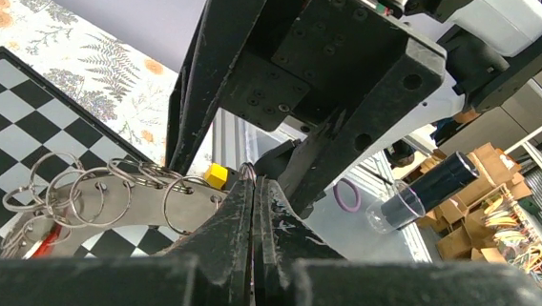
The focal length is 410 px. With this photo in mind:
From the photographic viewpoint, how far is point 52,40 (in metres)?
0.569

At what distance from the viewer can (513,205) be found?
3.438 m

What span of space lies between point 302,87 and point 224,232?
120mm

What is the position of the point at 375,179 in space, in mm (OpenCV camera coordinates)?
(259, 66, 1026)

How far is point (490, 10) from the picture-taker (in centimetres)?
34.9

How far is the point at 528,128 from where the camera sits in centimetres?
404.9

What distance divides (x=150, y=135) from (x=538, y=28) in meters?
0.481

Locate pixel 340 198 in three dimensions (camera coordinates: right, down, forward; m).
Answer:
(0.137, 0.091, 0.825)

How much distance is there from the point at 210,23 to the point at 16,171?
1.072ft

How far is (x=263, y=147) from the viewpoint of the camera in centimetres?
76.4

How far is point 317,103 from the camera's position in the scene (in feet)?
0.679

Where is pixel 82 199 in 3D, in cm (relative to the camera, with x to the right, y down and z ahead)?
(-7.9, 1.9, 17.0)

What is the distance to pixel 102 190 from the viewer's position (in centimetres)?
16.8

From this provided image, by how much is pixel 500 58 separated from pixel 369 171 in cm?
61.0

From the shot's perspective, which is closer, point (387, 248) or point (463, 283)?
point (463, 283)

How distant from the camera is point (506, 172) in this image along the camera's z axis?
3522 mm

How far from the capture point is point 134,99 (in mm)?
606

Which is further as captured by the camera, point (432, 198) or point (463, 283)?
point (432, 198)

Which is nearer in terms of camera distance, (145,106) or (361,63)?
(361,63)

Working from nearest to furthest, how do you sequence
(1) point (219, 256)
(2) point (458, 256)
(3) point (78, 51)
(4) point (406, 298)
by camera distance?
(4) point (406, 298), (1) point (219, 256), (3) point (78, 51), (2) point (458, 256)

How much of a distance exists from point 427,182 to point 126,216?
790 mm

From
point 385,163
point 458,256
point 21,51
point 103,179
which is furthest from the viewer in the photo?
point 458,256

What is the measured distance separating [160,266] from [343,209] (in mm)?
806
